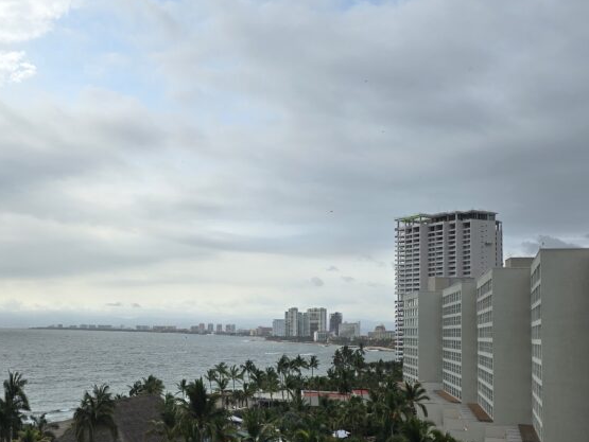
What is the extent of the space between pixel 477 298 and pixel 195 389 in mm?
48391

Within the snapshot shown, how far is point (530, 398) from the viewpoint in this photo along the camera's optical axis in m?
62.5

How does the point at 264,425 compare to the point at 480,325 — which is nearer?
the point at 264,425

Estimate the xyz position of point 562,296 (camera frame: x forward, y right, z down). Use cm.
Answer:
(5020, 1880, 555)

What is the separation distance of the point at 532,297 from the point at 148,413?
34.5 meters

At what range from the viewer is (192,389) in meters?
41.0

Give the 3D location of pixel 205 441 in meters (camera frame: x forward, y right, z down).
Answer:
(41.86, -5.80, 14.41)

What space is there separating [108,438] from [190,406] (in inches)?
476

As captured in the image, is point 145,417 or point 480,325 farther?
point 480,325

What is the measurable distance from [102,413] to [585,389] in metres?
34.1

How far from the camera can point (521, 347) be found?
63.4 meters

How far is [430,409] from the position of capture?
7046 cm

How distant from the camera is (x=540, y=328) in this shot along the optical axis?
51.9 meters

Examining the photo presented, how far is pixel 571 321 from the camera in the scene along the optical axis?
49.8 meters

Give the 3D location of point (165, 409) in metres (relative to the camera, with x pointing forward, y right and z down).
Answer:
(52.50, -10.61, 15.53)

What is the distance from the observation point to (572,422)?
49132 mm

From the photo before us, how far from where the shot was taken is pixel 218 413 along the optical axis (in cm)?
4196

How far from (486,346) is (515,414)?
350 inches

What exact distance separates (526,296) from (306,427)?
90.0 ft

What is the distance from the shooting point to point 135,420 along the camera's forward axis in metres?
52.0
